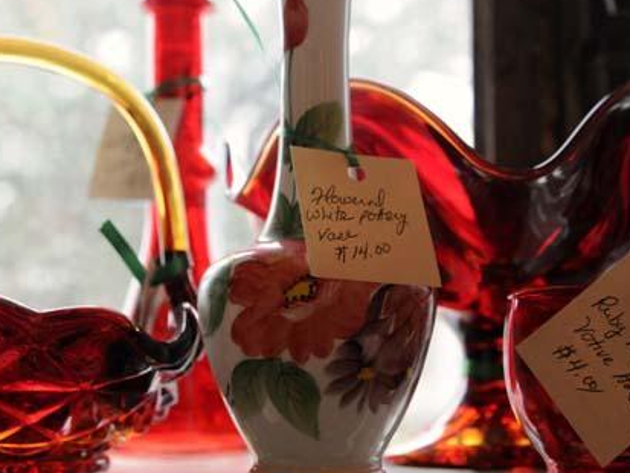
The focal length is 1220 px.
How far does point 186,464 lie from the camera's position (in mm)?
713

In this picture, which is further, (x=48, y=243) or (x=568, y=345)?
(x=48, y=243)

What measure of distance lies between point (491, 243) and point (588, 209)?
59 millimetres

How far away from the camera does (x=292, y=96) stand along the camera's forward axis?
619 millimetres

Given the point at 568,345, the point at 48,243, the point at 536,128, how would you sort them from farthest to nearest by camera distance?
the point at 48,243
the point at 536,128
the point at 568,345

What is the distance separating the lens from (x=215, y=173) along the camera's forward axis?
83cm

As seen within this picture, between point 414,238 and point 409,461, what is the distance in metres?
0.17

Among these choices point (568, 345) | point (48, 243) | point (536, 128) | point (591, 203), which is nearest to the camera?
point (568, 345)

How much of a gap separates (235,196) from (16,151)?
42 cm

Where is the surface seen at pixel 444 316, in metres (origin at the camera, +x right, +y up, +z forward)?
(0.08, -0.05, 0.75)

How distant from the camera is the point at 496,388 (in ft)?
2.44

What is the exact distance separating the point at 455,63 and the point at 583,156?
0.36 metres

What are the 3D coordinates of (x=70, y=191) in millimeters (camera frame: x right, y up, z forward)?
(-217, 40, 1081)

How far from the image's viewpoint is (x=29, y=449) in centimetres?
62

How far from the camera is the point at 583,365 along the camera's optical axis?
57cm

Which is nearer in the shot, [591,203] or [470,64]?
[591,203]

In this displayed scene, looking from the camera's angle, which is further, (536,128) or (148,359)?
(536,128)

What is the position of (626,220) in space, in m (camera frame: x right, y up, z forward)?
(0.18, 0.01, 0.71)

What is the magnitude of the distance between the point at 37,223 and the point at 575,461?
24.8 inches

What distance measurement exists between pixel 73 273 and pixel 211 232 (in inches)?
10.6

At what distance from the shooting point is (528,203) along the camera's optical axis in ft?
2.35

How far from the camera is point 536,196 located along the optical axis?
718 millimetres

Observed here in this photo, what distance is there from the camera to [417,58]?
3.46 ft
